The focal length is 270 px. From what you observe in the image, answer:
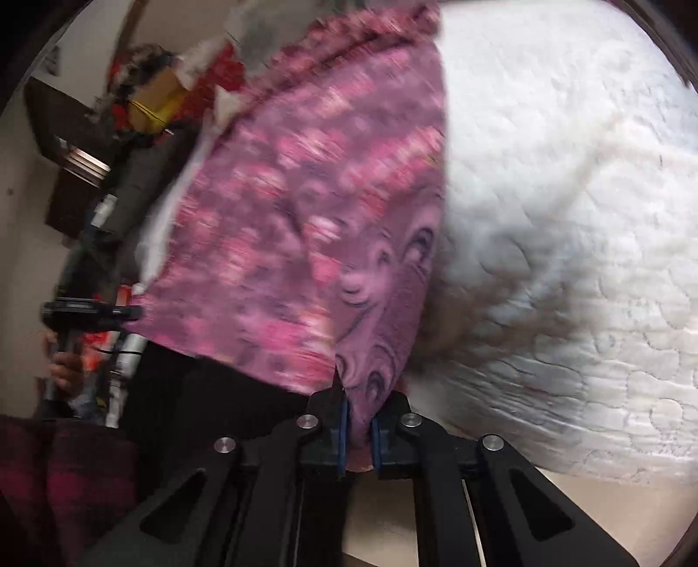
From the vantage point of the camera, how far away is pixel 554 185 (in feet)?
0.30

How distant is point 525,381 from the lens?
11.5 cm

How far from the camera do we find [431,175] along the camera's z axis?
131mm

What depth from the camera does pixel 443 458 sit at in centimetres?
6.1

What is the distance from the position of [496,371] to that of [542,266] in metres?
0.06

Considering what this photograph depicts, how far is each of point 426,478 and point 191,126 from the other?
0.99 meters

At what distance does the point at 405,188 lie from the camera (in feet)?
0.45

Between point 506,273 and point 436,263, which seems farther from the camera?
point 436,263

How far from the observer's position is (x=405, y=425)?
7.7cm

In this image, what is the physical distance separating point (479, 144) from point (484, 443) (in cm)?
13.9

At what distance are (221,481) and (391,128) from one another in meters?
0.20

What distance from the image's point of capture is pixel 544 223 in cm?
9.2

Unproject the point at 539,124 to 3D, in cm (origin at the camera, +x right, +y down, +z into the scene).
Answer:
(10.3, -9.4, 9.8)

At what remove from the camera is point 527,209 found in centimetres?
9.8

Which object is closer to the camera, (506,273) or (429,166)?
(506,273)

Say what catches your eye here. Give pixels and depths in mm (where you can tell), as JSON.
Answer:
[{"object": "white quilted mattress", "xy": [567, 218], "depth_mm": 85}, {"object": "dark cabinet", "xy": [66, 175]}]

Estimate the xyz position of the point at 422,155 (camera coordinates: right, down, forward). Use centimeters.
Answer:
(4.0, -8.0, 13.6)

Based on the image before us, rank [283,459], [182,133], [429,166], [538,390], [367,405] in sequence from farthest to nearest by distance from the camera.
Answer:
[182,133] > [429,166] > [538,390] > [367,405] > [283,459]
